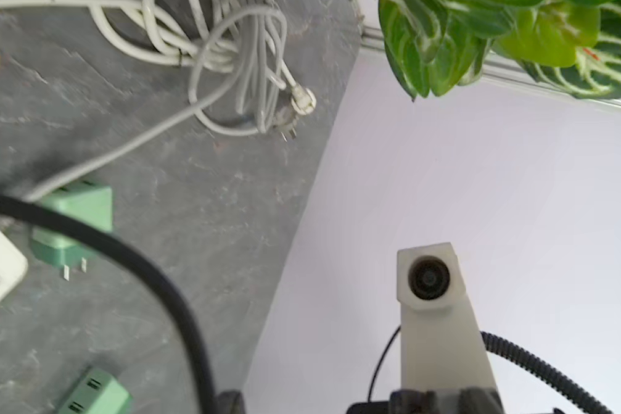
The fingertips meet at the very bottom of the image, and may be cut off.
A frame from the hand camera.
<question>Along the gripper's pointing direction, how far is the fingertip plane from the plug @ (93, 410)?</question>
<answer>About 0.150 m along the axis.</answer>
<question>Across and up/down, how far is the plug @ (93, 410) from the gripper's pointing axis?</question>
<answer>You'd move 0.196 m to the left and 0.212 m down.</answer>
